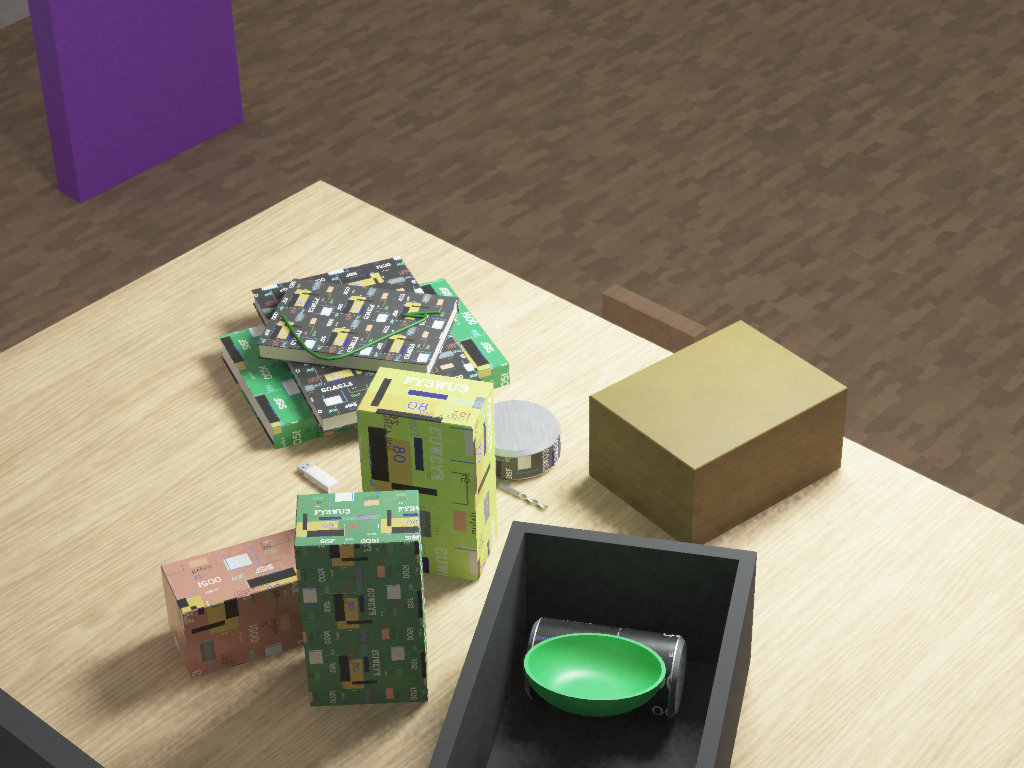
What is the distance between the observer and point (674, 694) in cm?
174.8

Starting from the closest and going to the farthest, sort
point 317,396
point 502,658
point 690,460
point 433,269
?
point 502,658, point 690,460, point 317,396, point 433,269

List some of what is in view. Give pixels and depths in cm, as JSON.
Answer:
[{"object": "plug", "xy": [318, 477], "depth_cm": 203.6}]

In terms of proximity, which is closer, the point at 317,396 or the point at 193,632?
the point at 193,632

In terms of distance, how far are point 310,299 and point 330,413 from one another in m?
0.167

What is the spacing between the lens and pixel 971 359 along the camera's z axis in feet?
11.991

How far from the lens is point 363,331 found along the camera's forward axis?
2.132 meters

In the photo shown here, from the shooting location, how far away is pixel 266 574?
1.829 metres

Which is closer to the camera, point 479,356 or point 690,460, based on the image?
point 690,460

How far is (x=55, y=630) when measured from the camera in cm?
188.7

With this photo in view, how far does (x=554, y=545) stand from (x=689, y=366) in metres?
0.297

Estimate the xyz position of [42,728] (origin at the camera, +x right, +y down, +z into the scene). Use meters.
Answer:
(-0.292, 0.214, 1.380)

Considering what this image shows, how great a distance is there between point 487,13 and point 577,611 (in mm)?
3024

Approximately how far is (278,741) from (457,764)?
21.0 cm

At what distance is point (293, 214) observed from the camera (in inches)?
95.28

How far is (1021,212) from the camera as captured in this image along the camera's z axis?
4.018 m

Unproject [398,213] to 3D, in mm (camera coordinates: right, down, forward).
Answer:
(-208, -312, 4055)

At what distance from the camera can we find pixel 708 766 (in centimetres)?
158.2
